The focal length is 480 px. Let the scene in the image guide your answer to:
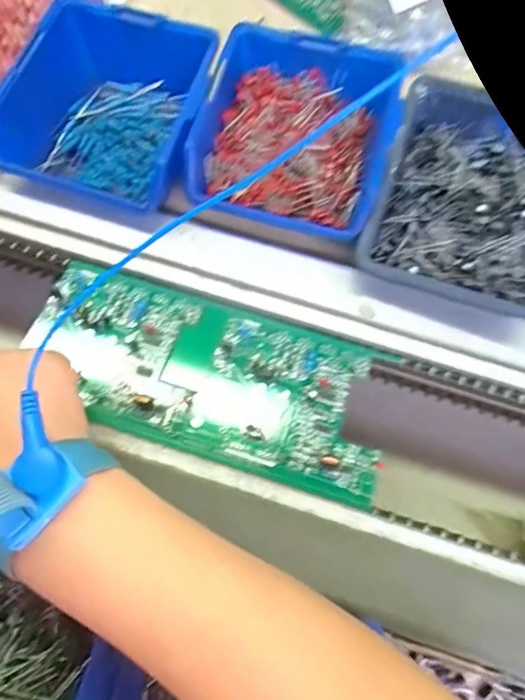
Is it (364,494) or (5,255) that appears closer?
(364,494)

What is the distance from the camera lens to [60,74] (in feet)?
1.071

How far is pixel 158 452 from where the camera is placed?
263 millimetres

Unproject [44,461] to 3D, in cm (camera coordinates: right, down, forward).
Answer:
(-7.8, 4.0, 17.1)

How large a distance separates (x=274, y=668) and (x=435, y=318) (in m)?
0.219

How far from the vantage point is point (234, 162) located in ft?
1.040

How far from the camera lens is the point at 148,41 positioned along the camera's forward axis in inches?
13.10

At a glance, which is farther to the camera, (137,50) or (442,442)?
(442,442)

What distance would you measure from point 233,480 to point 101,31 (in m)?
0.306

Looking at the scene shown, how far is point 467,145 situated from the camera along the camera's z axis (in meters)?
0.326

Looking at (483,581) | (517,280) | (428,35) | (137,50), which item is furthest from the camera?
(428,35)

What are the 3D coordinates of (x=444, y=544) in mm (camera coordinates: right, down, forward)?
(96, 102, 253)

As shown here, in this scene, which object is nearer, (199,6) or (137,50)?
(137,50)

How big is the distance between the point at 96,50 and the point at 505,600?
1.361ft

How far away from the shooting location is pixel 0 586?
0.830 feet

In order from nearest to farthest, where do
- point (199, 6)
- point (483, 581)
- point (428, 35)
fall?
1. point (483, 581)
2. point (428, 35)
3. point (199, 6)

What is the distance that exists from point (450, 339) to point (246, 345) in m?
0.128

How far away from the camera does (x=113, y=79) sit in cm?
34.9

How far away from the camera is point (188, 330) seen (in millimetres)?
302

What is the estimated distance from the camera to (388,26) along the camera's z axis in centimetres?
38.0

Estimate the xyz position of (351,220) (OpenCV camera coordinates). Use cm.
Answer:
(5.7, -8.3, 30.7)

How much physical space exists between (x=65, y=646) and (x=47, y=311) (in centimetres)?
18.7
